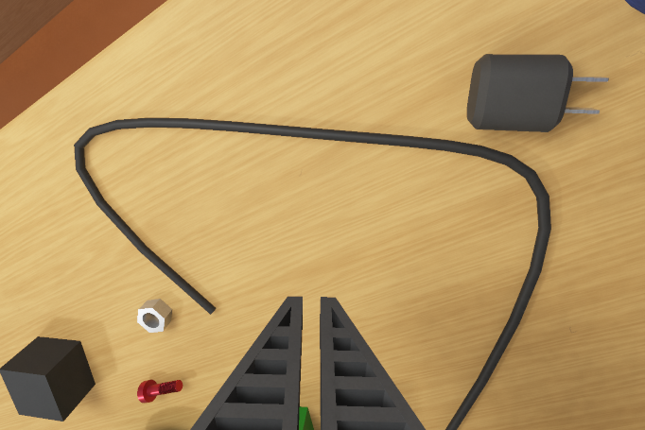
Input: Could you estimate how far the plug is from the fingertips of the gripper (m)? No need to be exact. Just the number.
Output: 0.12
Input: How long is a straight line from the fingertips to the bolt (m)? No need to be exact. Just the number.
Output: 0.23
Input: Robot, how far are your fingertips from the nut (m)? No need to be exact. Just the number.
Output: 0.19
